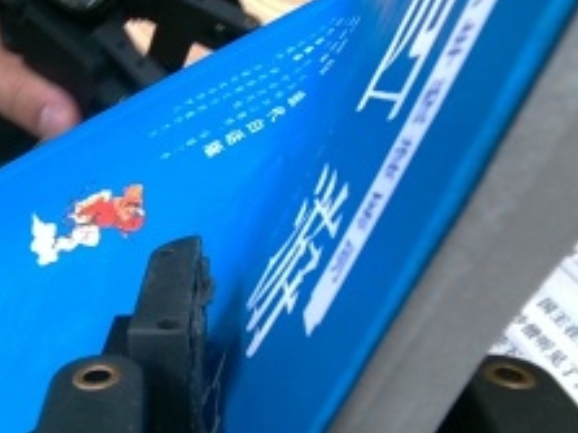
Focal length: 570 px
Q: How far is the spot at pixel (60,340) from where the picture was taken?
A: About 12.9 cm.
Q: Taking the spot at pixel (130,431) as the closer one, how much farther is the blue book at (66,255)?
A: About 9.1 cm.
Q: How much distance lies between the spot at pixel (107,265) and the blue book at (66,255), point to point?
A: About 1.6 cm.
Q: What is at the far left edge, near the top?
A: It is part of a person's hand, with a fingertip showing.
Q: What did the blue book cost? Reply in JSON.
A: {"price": null, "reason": "can't tell from the photo"}
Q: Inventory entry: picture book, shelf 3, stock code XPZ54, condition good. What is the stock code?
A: The stock code is XPZ54.
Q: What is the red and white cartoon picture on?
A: The cartoon picture is on the blue cover.
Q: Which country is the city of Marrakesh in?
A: Morocco
